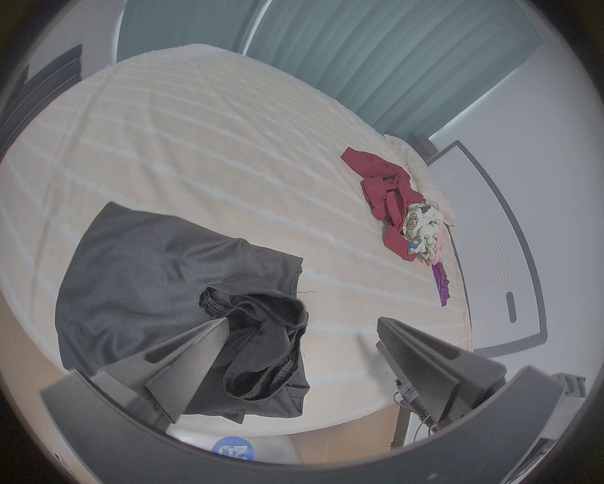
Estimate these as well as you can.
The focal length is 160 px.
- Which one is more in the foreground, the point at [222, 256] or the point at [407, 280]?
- The point at [222, 256].
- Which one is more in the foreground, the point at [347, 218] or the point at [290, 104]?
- The point at [347, 218].
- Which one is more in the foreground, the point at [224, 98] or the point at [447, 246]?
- The point at [224, 98].
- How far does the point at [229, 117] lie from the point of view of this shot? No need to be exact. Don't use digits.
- Twelve inches.
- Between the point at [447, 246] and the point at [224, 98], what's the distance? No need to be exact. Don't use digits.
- Fifty inches.
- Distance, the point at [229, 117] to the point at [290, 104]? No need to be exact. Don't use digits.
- Twelve inches.
